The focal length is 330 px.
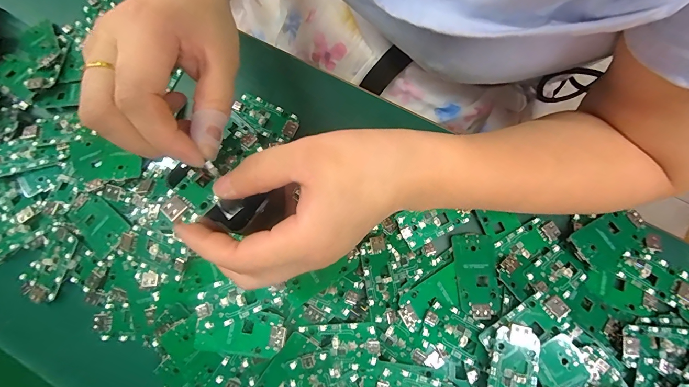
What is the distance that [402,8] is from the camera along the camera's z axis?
0.639 feet

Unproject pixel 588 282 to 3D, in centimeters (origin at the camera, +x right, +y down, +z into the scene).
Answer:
(18.8, 6.9, 25.2)

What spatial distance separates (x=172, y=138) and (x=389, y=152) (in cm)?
10.7

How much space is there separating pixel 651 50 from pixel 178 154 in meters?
0.23

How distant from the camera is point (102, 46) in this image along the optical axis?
14.9cm

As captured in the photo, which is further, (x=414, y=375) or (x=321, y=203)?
(x=414, y=375)

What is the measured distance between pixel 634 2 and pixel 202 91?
0.664 feet

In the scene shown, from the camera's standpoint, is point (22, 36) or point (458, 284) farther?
point (22, 36)

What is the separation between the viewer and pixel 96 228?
0.886 ft

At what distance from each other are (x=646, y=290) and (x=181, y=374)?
0.36 metres

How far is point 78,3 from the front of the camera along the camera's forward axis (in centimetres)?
33.5

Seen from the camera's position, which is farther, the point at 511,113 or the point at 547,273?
the point at 511,113

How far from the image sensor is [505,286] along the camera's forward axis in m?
0.25

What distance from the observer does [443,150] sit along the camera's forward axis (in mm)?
171

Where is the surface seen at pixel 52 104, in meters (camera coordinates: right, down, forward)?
(-0.276, -0.084, 0.309)

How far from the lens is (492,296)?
0.25 m

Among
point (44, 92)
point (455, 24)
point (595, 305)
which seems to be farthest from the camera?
point (44, 92)

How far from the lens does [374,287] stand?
24.8cm

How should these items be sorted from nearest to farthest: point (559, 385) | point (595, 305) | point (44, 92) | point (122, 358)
point (559, 385)
point (595, 305)
point (122, 358)
point (44, 92)

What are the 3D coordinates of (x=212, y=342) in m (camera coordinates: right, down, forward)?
(-0.093, 0.104, 0.230)

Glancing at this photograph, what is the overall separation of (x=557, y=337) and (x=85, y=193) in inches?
15.22

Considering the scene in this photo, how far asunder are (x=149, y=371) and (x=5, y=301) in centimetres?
15.0

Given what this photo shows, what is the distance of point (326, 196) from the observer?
0.506 ft
